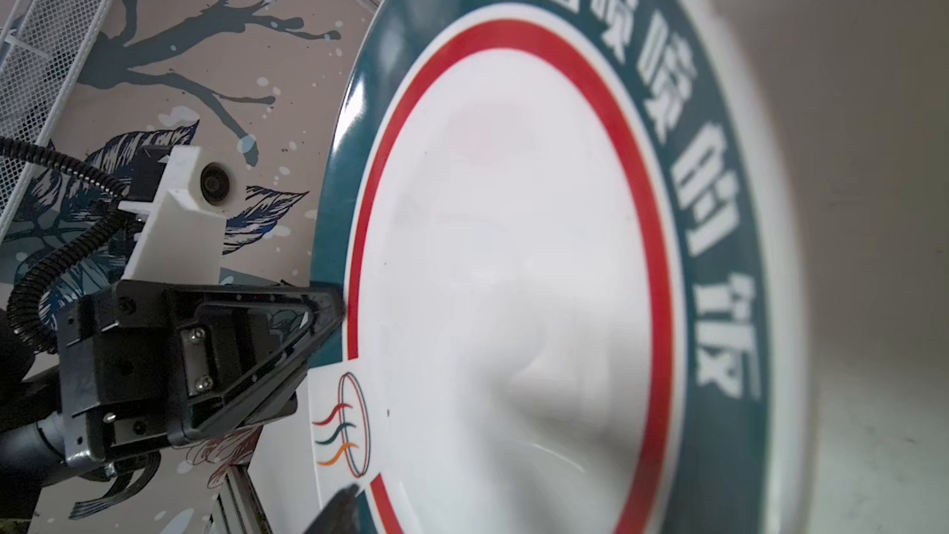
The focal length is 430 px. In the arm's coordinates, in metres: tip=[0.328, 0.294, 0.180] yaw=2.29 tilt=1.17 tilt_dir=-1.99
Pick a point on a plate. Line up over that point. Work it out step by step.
Plate: at (544, 29)
Where the gripper would land: (743, 517)
Error right in the picture ≈ 0.046 m (measured in the arm's xy plane; from this camera angle, the point appears left of the landing spot)
Error up in the picture ≈ 0.078 m
Picture right, in the arm's axes = (cos(yaw), sin(yaw)) = (cos(2.29), sin(2.29)) = (-0.659, 0.752)
Picture up, in the arm's axes = (-sin(yaw), cos(yaw)) = (-0.752, -0.659)
Move = error right × picture right + error up × picture up = 0.046 × (-0.659, 0.752) + 0.078 × (-0.752, -0.659) = (-0.089, -0.017) m
New position = tip + move = (0.328, 0.294) + (-0.089, -0.017) = (0.239, 0.277) m
Length of the move = √((-0.089)² + (-0.017)²) = 0.091 m
Already lined up (within 0.02 m)? 0.091 ≥ 0.02, so no
